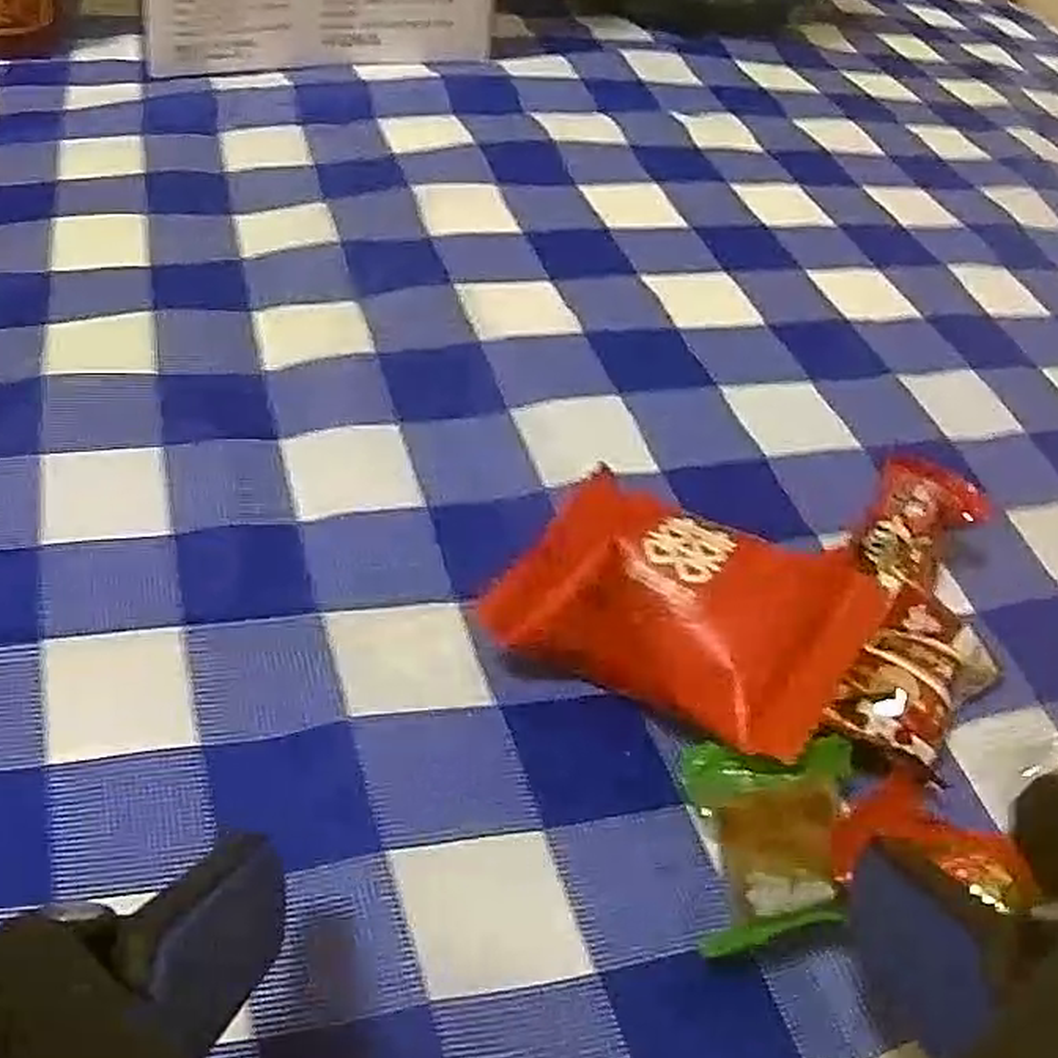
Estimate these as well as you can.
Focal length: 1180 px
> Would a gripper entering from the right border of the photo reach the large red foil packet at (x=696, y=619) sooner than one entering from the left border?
yes
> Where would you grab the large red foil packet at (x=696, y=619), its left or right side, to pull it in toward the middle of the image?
left
